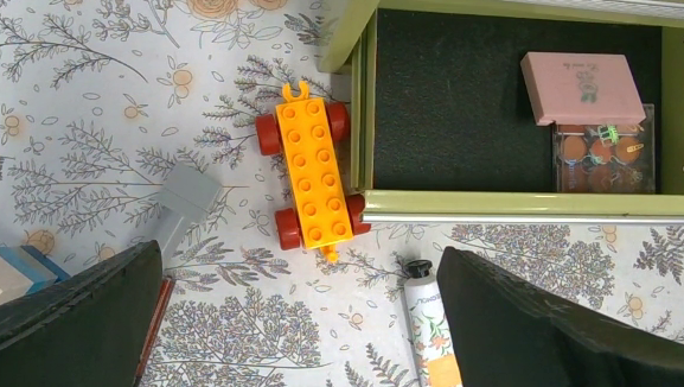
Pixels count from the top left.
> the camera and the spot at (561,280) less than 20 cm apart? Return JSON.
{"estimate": false}
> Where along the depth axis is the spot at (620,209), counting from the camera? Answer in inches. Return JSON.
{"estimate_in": 12.5}
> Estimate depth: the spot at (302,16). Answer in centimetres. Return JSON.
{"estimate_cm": 36.6}
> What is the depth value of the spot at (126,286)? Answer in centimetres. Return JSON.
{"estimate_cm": 12.0}
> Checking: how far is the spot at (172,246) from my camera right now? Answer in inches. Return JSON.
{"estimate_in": 12.6}
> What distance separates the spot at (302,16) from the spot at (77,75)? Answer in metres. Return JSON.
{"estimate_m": 0.162}
